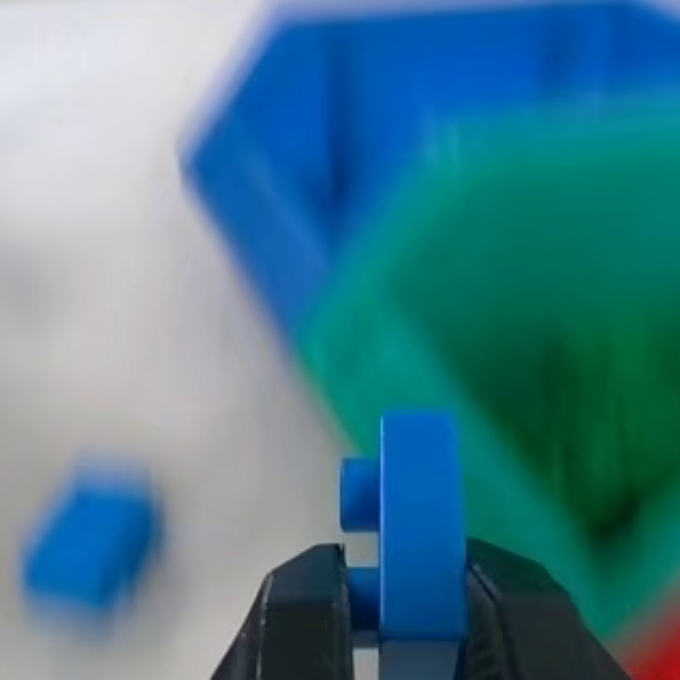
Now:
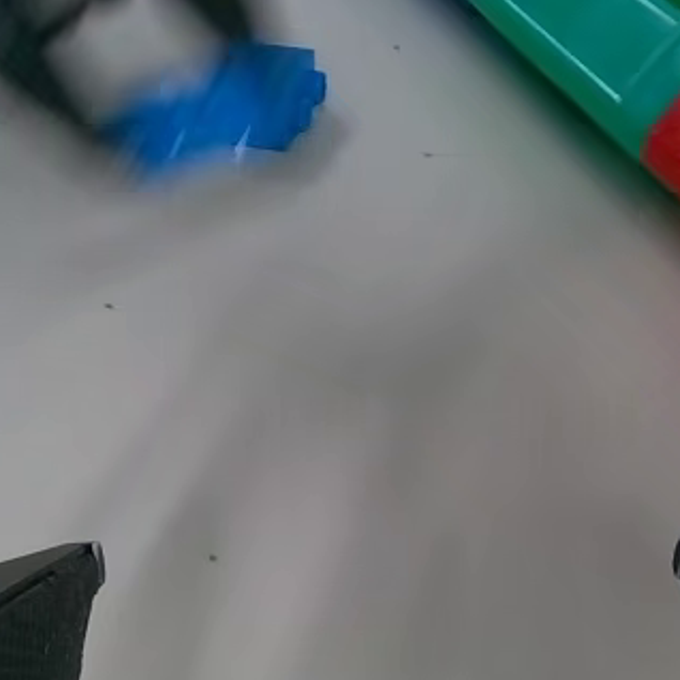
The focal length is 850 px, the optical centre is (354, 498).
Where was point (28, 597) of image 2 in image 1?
on the gripper
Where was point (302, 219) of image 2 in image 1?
out of view
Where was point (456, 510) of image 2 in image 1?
out of view
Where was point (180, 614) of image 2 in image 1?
out of view
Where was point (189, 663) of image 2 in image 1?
out of view
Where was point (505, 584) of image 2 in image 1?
out of view
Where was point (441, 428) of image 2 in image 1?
out of view
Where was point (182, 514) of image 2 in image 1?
out of view
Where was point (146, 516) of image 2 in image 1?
out of view
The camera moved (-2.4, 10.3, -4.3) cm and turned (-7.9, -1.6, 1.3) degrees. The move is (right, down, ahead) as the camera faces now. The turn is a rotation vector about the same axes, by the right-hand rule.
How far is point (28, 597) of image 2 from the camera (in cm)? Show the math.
In image 1: it moves with the camera, so can't triangulate
Depth ≈ 8.0 cm
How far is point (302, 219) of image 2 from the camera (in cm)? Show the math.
In image 1: out of view, so can't triangulate
Depth ≈ 22.9 cm
